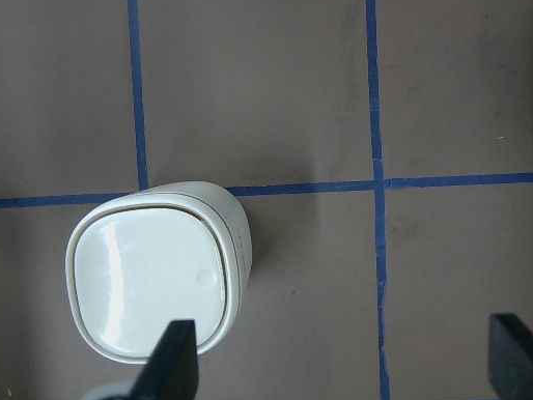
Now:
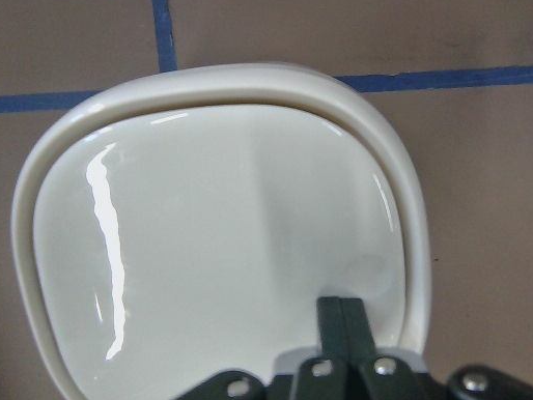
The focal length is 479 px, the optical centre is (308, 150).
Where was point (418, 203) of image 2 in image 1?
[240, 251]
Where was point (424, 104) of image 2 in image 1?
[282, 202]
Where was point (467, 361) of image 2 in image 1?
[316, 357]
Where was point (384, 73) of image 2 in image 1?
[259, 185]
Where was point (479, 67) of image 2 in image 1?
[310, 182]
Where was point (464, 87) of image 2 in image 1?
[302, 193]
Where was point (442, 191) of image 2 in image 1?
[294, 251]
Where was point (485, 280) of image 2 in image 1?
[323, 305]
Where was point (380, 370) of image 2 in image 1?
on the gripper
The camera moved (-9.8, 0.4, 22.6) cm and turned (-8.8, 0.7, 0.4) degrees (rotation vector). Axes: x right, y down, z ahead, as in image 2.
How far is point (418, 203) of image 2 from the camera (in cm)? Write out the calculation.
Same point in image 1: (240, 251)
Lens distortion: small
Corrected for the turn = (240, 251) rotated by (8.8, -0.7, -0.4) degrees = (236, 177)
Shift in x = 236 - 418 = -182 px
Pixels from centre = 236 - 308 = -72 px
Depth = (focal length * move right - pixels from centre * move ahead) / shift = (479 * (-9.8) - (-72) * 22.6) / (-182) = (-4694.2 - (-1627.2)) / (-182) = -3067 / (-182) = 16.9 cm
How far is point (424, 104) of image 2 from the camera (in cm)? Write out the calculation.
Same point in image 1: (282, 202)
Lens distortion: small
Corrected for the turn = (282, 202) rotated by (8.8, -0.7, -0.4) degrees = (276, 128)
Shift in x = 276 - 424 = -148 px
Pixels from centre = 276 - 308 = -32 px
Depth = (focal length * move right - pixels from centre * move ahead) / shift = (479 * (-9.8) - (-32) * 22.6) / (-148) = (-4694.2 - (-723.2)) / (-148) = -3971 / (-148) = 26.8 cm
